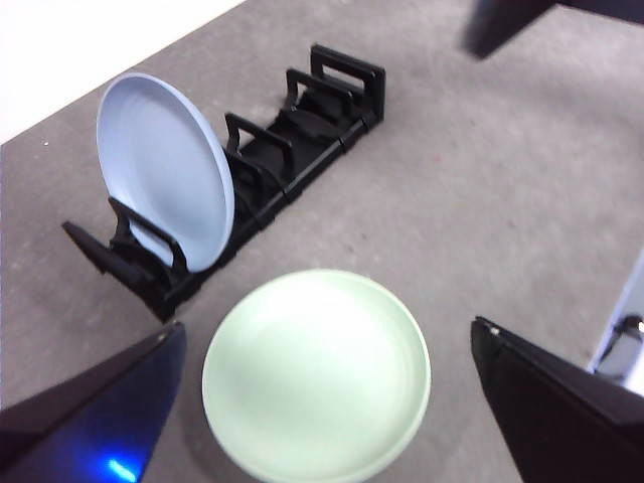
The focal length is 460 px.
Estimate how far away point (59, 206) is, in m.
0.578
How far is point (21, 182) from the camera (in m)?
0.607
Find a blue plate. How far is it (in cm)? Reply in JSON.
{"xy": [166, 166], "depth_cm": 46.9}
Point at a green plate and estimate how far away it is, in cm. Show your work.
Pixel: (317, 373)
Edge pixels: (202, 375), (430, 375)
Apparent size = 430 - 202 = 228 px
Actual size ~ 20.0 cm
Depth = focal length * actual size / apparent size = 460 * 20.0 / 228 = 40.4 cm
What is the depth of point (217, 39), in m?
0.799
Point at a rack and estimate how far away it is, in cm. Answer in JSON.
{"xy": [303, 125], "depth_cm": 61.4}
